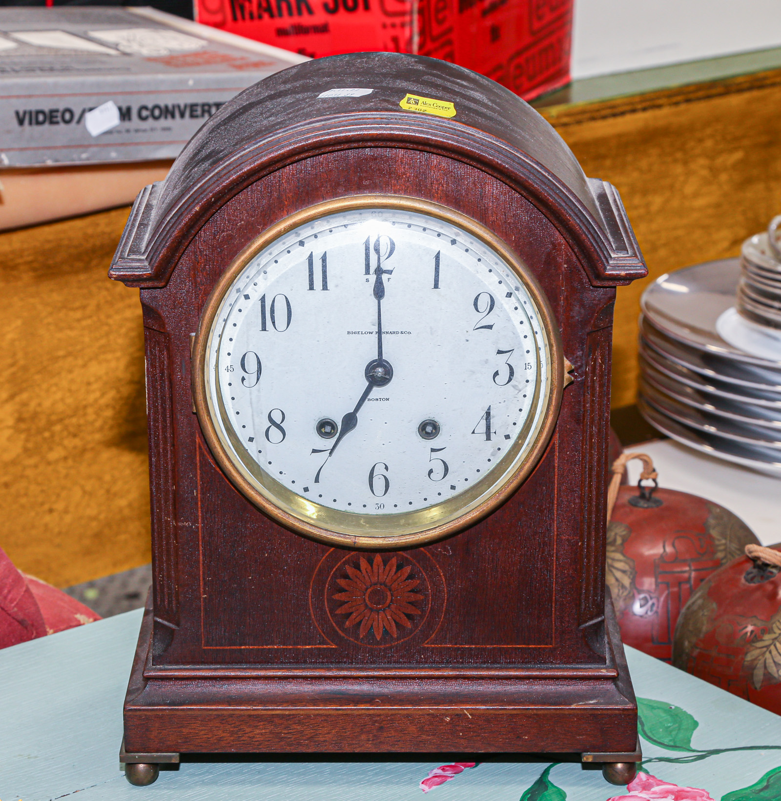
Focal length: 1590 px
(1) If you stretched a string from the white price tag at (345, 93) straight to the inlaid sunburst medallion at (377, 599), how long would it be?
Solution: 0.258 m
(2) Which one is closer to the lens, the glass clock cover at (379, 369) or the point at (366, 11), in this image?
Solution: The glass clock cover at (379, 369)
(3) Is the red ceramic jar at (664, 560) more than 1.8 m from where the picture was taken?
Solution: No
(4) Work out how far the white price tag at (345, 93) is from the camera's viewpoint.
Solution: 0.789 m
